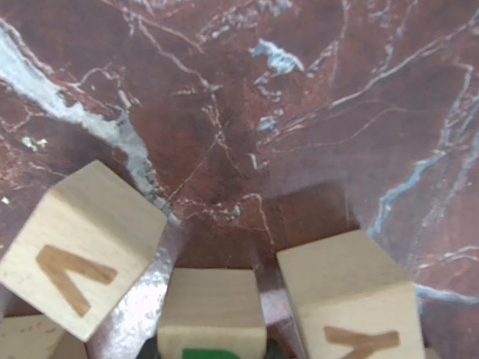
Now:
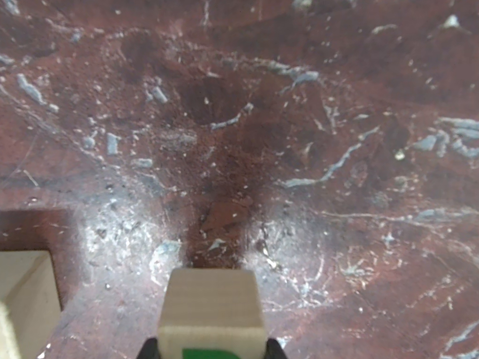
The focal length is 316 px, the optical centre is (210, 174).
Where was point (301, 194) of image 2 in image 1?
out of view
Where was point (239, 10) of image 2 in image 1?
out of view
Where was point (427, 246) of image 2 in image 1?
out of view
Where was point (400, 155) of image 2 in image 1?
out of view
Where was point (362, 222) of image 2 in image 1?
out of view
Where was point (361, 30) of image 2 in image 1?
out of view
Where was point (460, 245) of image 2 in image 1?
out of view
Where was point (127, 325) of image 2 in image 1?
out of view
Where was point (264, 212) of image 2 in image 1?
out of view
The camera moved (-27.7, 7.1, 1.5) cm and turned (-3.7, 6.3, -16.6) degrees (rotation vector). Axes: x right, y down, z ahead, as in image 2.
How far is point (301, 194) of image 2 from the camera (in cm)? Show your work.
Match in image 1: out of view, so can't triangulate
Depth by eye ≈ 11.7 cm
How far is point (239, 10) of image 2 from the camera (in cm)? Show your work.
Match in image 1: out of view, so can't triangulate
Depth by eye ≈ 9.9 cm
